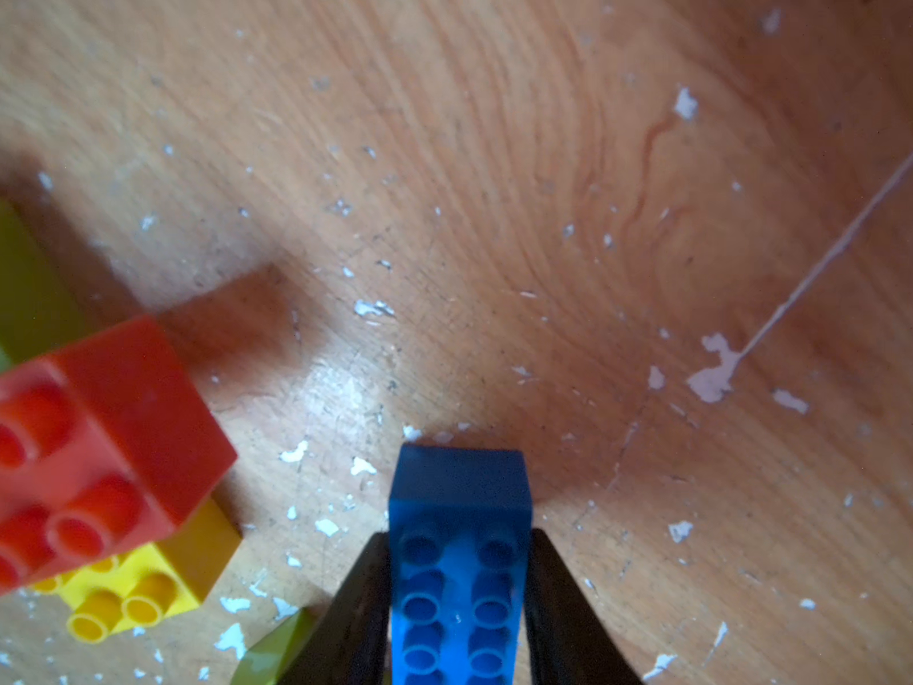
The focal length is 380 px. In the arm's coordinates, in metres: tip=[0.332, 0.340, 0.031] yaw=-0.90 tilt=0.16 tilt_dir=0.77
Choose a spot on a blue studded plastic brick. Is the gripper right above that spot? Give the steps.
Blue studded plastic brick: pixel (460, 498)
Going straight down, the gripper lands at: (462, 553)
Offset right in the image ~ 0.000 m
Offset up in the image ~ 0.019 m
Image right, in the arm's axes = (cos(yaw), sin(yaw)) = (cos(-0.90), sin(-0.90)) = (0.622, -0.783)
Image up, in the arm's axes = (-sin(yaw), cos(yaw)) = (0.783, 0.622)
Move = offset right * image right + offset up * image up = 0.000 * (0.622, -0.783) + 0.019 * (0.783, 0.622) = (0.015, 0.012) m
Goal = tip + move = (0.332, 0.340) + (0.015, 0.012) = (0.347, 0.352) m
Length of the move = sqrt(0.015**2 + 0.012**2) = 0.019 m
Lined up (within 0.02 m)? 0.019 < 0.02, so yes
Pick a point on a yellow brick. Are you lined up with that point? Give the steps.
Yellow brick: pixel (149, 580)
Going straight down, the gripper lands at: (462, 553)
Offset right in the image ~ -0.074 m
Offset up in the image ~ -0.004 m
Image right, in the arm's axes = (cos(yaw), sin(yaw)) = (cos(-0.90), sin(-0.90)) = (0.622, -0.783)
Image up, in the arm's axes = (-sin(yaw), cos(yaw)) = (0.783, 0.622)
Move = offset right * image right + offset up * image up = -0.074 * (0.622, -0.783) + (-0.004) * (0.783, 0.622) = (-0.049, 0.055) m
Goal = tip + move = (0.332, 0.340) + (-0.049, 0.055) = (0.283, 0.395) m
Length of the move = sqrt((-0.049)**2 + 0.055**2) = 0.074 m
Lined up (within 0.02 m)? 0.074 >= 0.02, so no
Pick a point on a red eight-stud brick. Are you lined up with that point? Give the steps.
Red eight-stud brick: pixel (72, 452)
Going straight down, the gripper lands at: (462, 553)
Offset right in the image ~ -0.059 m
Offset up in the image ~ 0.043 m
Image right, in the arm's axes = (cos(yaw), sin(yaw)) = (cos(-0.90), sin(-0.90)) = (0.622, -0.783)
Image up, in the arm's axes = (-sin(yaw), cos(yaw)) = (0.783, 0.622)
Move = offset right * image right + offset up * image up = -0.059 * (0.622, -0.783) + 0.043 * (0.783, 0.622) = (-0.003, 0.073) m
Goal = tip + move = (0.332, 0.340) + (-0.003, 0.073) = (0.329, 0.413) m
Length of the move = sqrt((-0.003)**2 + 0.073**2) = 0.073 m
Lined up (within 0.02 m)? 0.073 >= 0.02, so no
